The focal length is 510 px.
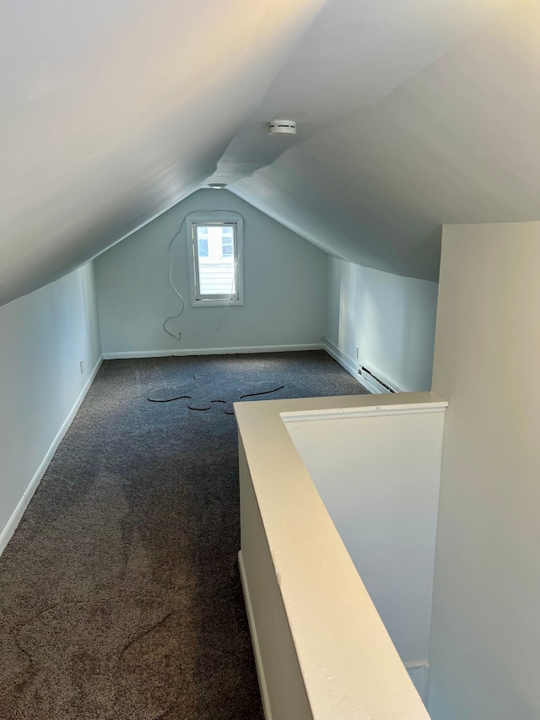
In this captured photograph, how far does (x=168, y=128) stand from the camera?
123cm

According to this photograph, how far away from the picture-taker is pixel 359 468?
6.75ft

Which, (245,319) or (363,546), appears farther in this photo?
(245,319)

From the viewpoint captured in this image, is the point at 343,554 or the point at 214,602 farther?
the point at 214,602

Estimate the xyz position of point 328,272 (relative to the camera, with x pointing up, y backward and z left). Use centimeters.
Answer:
(99, -578, -66)

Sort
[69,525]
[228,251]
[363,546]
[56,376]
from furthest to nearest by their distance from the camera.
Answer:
[228,251]
[56,376]
[69,525]
[363,546]

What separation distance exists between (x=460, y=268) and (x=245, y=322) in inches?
162

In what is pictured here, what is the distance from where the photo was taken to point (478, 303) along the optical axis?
5.95 ft

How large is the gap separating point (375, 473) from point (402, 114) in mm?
1315

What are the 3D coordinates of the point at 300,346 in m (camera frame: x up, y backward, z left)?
(0.16, -6.02, -0.36)

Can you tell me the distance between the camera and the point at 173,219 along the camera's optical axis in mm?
5457

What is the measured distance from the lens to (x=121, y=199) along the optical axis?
6.15 feet

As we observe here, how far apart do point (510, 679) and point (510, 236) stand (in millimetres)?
1470

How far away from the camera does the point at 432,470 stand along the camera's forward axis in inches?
84.5

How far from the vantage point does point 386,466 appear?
208cm

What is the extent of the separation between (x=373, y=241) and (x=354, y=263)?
1803 millimetres

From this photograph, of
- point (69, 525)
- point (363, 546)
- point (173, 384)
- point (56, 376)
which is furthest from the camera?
point (173, 384)

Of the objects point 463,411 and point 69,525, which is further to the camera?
point 69,525

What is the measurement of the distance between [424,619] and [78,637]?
57.2 inches

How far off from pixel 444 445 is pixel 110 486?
6.16 feet

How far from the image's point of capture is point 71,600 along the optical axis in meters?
2.06

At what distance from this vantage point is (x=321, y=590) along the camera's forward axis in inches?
40.9

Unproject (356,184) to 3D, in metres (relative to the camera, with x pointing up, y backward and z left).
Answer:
(0.74, -2.16, -0.37)
